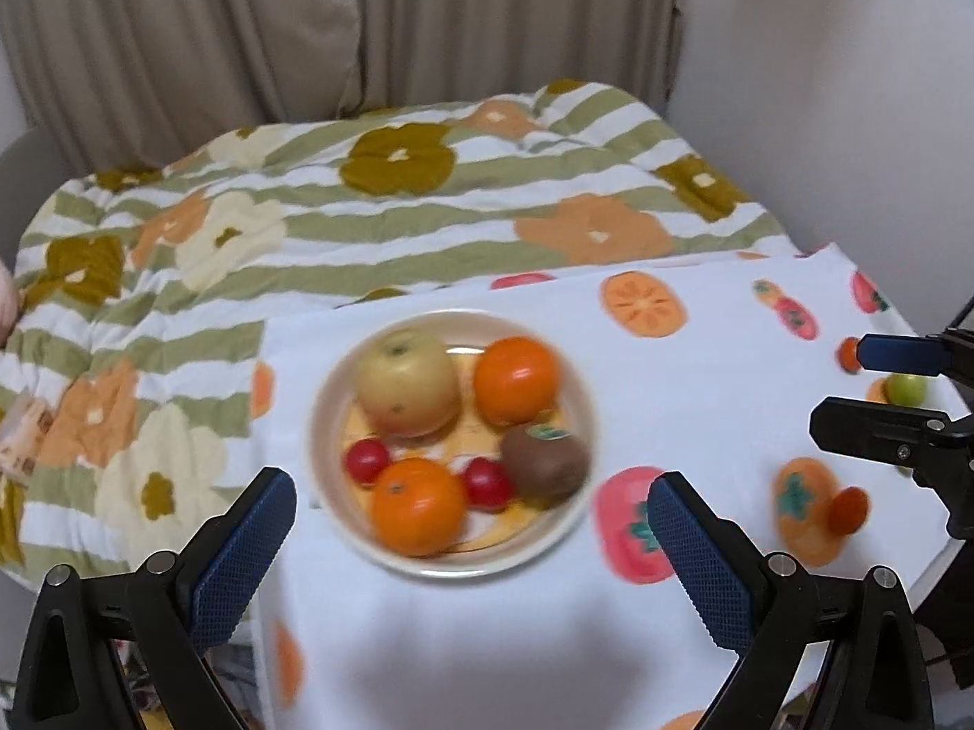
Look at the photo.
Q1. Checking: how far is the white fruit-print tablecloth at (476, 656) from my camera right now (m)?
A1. About 0.210 meters.

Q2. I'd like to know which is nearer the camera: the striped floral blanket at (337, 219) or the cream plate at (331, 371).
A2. The cream plate is closer to the camera.

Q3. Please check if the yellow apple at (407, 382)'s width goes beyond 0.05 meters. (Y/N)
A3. Y

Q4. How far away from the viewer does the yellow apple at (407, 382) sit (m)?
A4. The yellow apple at (407, 382) sits about 0.258 meters away.

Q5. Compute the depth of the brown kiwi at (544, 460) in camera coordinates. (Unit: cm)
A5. About 23.6 centimeters from the camera.

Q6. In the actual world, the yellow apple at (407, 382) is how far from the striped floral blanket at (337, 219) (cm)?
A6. That's roughly 61.0 centimeters.

